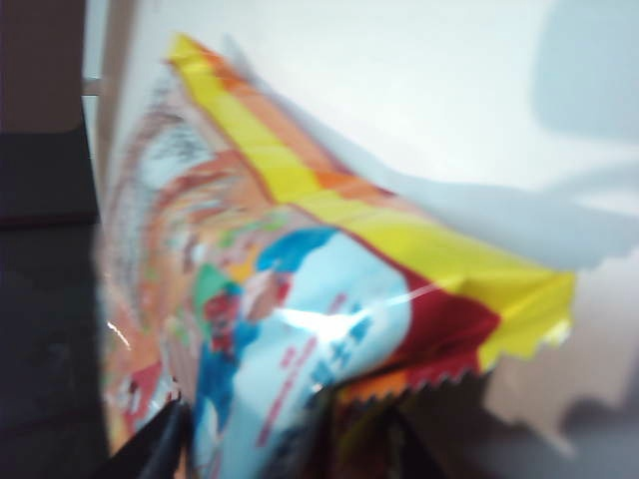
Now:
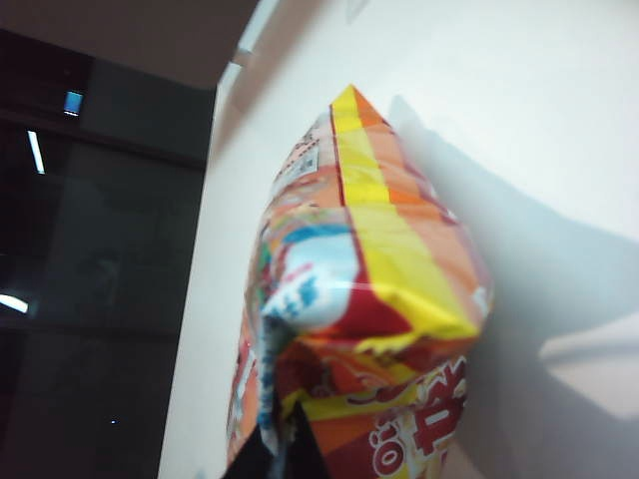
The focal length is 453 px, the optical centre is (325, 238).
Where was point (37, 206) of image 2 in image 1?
out of view
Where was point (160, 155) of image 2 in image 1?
[71, 218]
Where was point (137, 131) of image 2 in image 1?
[38, 201]
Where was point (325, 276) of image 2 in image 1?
moved
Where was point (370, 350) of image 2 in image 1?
moved
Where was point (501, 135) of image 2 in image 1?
[279, 58]
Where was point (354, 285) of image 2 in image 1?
moved
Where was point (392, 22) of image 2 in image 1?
out of view
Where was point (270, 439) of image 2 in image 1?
on the gripper
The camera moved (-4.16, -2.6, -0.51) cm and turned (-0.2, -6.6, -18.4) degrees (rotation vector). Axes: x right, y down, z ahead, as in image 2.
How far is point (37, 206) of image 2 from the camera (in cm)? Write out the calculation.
Same point in image 1: out of view, so can't triangulate
Depth by eye: about 253.1 cm
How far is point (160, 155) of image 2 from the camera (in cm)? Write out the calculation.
Same point in image 1: (71, 218)
Lens distortion: small
Corrected for the turn = (71, 218) rotated by (0.2, 6.6, 18.4) degrees = (153, 151)
Parallax in x = 153 - 160 = -7 px, too small to triangulate
Depth by eye: about 289.8 cm
